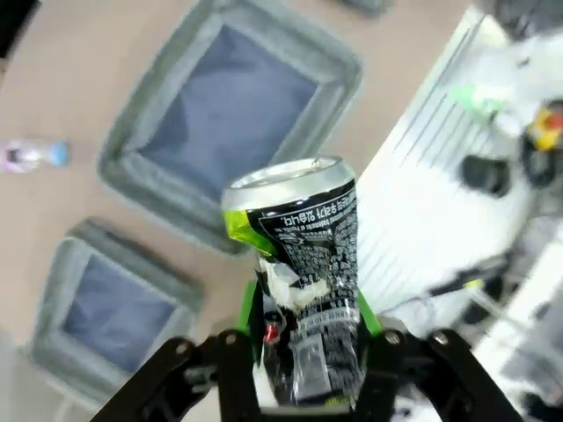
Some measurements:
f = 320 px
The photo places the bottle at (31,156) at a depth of 34 centimetres.
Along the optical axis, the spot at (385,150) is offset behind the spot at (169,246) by 15 centimetres.
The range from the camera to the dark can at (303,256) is 11 centimetres.
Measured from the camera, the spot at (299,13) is 31 centimetres away.
